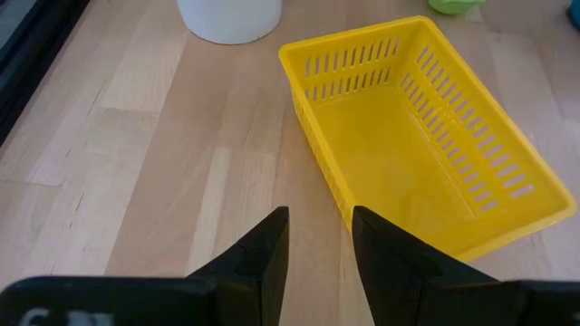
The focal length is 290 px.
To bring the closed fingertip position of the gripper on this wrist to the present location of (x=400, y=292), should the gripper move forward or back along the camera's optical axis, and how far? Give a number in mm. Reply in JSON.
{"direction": "back", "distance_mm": 41}

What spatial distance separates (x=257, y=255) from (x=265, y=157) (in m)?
0.150

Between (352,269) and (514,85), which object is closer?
(352,269)

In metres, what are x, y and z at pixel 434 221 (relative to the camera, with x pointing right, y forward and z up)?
(0.097, 0.199, -0.038)

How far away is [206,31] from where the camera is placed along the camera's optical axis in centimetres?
25.1

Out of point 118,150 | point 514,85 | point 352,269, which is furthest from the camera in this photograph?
point 514,85

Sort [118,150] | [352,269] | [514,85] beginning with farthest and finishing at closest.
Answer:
[514,85], [118,150], [352,269]

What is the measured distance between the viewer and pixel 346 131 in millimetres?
226

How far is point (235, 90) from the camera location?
0.239 m

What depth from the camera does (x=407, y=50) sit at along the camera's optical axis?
0.218 m

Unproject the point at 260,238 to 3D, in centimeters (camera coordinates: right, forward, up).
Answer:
(-0.8, 7.8, -1.9)

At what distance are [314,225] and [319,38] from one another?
12.2 centimetres

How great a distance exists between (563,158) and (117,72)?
1.200ft

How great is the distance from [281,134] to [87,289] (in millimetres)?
193

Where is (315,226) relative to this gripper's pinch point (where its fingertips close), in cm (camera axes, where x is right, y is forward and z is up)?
(0.5, 8.5, -2.1)

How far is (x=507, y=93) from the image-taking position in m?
0.256

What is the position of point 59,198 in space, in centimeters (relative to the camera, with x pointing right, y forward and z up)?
(-15.4, 19.2, -2.2)

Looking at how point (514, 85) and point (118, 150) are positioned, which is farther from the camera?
point (514, 85)

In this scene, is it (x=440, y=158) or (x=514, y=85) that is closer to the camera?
(x=440, y=158)

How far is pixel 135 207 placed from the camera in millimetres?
193

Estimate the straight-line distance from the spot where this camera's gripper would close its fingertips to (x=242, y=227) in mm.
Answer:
95

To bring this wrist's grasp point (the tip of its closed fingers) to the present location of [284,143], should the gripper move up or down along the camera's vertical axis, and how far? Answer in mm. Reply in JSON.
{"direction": "up", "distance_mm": 36}

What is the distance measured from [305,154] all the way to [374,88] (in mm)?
82

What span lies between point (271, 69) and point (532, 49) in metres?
0.256

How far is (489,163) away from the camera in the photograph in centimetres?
18.5

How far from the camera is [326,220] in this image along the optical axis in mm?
197

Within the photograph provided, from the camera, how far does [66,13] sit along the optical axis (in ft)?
0.838
